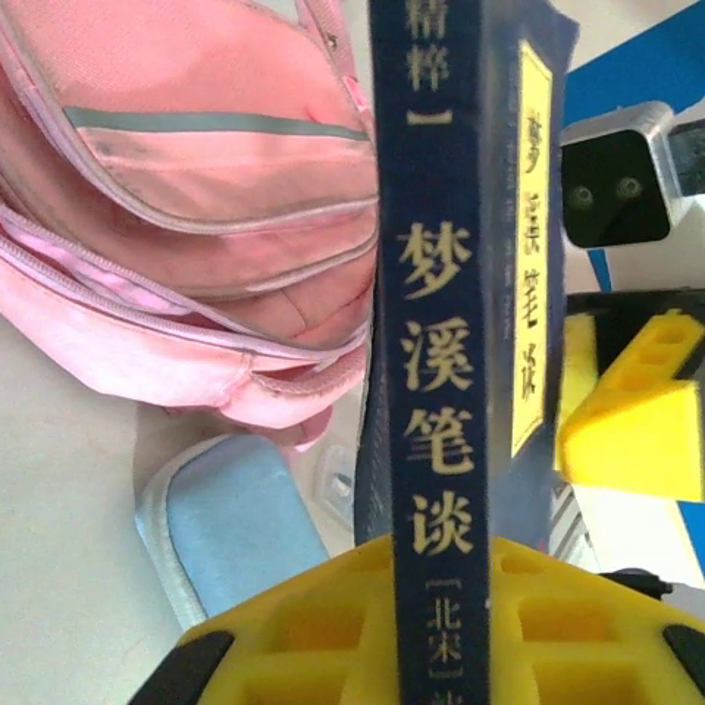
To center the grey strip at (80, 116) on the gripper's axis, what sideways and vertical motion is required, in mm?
To line the gripper up with the grey strip at (80, 116) in its own frame, it should move 151 mm to the left and 57 mm up.
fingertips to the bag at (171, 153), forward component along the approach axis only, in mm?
Projected onto the approach axis, the distance from the fingertips to the bag at (171, 153) comes to 211 mm.
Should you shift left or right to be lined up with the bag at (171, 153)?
Relative to my fingers, the bag at (171, 153) is on my left.
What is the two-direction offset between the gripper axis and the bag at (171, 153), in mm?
To center the bag at (171, 153) on the tool axis, the gripper moves 128 mm to the left and 39 mm up.
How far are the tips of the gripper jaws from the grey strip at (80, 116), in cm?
The grey strip at (80, 116) lies roughly 24.6 cm from the fingertips.
